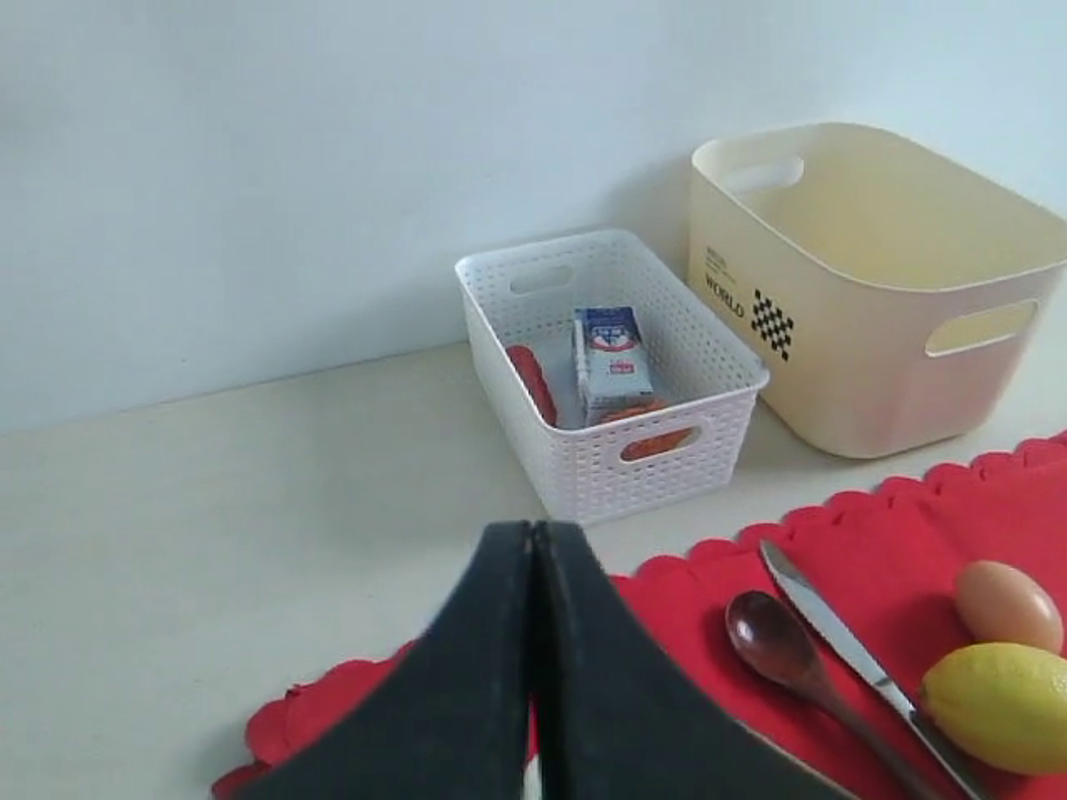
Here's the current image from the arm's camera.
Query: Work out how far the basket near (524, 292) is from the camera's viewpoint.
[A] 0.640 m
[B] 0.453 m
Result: A
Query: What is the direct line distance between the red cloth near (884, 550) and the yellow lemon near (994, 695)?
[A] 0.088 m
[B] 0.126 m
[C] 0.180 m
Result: B
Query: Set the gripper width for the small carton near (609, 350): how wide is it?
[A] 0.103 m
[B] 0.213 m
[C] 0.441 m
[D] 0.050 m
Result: D
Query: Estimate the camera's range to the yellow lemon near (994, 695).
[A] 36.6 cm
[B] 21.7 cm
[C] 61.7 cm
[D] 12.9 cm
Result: A
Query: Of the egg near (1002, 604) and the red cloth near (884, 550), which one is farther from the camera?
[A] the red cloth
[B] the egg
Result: A
